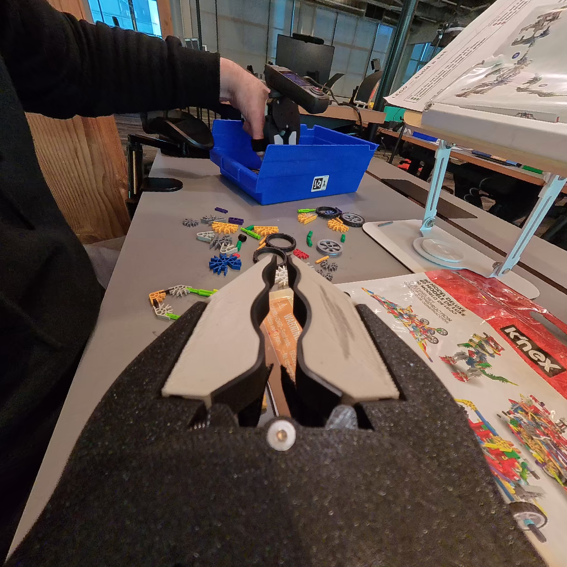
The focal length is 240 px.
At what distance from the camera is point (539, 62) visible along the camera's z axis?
0.265m

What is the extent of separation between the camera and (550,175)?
228mm

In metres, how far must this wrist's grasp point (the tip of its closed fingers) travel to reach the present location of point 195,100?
0.446

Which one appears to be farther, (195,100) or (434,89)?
(195,100)

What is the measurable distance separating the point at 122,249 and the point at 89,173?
53.9 centimetres

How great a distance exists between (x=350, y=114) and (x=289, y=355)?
0.914 meters

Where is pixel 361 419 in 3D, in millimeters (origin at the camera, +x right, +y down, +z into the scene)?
(20, 34, 60)

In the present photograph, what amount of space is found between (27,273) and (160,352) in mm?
149

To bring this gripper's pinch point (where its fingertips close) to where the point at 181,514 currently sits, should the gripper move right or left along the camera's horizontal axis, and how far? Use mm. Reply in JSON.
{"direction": "left", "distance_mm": 18}

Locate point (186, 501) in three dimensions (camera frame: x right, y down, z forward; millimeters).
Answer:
(-17, 39, 42)

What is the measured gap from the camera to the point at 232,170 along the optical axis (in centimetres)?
45.4

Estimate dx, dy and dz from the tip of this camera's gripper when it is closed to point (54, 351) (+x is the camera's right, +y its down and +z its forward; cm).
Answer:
(-16.0, 6.2, 1.3)

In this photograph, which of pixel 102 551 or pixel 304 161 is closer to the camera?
pixel 102 551

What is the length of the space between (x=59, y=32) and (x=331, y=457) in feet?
1.713

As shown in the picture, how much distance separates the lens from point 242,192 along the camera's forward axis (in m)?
0.481

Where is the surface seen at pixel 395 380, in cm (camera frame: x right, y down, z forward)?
(3.2, 2.7, 6.7)

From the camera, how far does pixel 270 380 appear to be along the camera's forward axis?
184mm

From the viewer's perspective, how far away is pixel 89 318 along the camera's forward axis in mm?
202

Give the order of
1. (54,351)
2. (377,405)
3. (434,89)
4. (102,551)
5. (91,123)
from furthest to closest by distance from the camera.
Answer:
(91,123)
(434,89)
(54,351)
(377,405)
(102,551)

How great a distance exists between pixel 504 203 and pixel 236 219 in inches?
80.99

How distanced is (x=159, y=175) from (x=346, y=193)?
1.329ft

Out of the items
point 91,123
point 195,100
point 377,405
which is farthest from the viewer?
point 91,123

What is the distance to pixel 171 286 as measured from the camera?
10.00 inches

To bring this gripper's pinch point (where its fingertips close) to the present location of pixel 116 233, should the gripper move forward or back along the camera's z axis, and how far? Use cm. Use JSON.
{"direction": "forward", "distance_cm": 60.3}

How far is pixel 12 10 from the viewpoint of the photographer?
0.841ft

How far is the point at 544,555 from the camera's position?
0.126m

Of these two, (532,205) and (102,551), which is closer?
(102,551)
